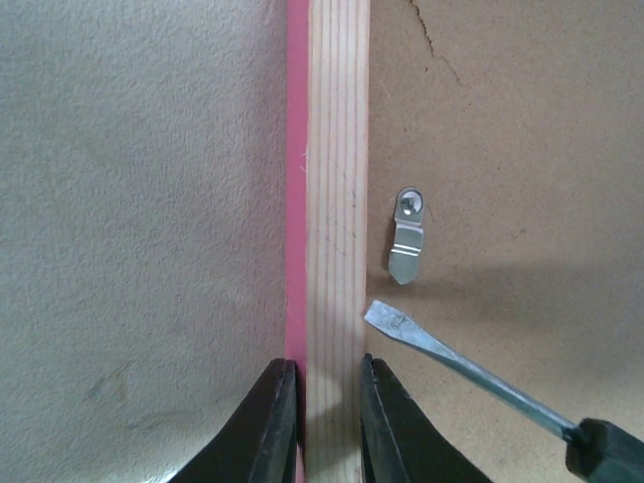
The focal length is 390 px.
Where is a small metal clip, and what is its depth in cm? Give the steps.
Position in the image: (408, 215)
Edge pixels: (402, 284), (413, 187)
Size in the image = sqrt((413 - 402)**2 + (284 - 187)**2) = 98 px
True size ~ 2.5 cm
Distance = focal length * true size / size in the image = 390 * 2.5 / 98 = 9.9 cm
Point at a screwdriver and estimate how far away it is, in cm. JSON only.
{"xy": [602, 453], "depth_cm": 7.0}
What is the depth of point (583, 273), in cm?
12.2
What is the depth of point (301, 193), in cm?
8.5
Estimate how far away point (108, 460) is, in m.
0.090
